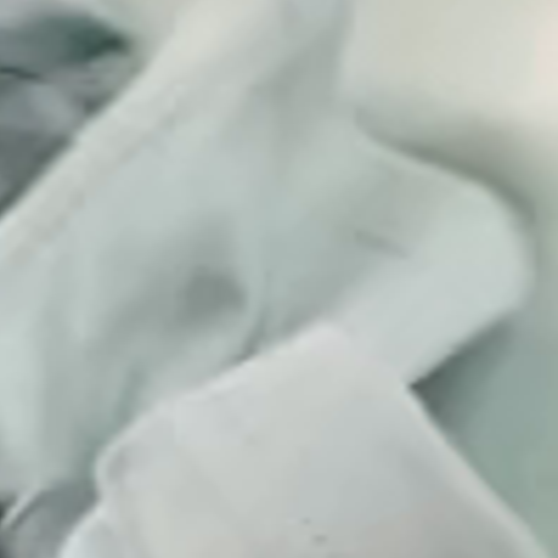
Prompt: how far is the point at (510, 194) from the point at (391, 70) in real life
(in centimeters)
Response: 4.3

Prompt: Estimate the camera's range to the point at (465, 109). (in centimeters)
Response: 30.8

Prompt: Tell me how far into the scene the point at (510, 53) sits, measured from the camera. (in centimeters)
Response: 29.9

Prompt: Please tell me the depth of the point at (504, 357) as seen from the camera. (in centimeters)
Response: 30.5

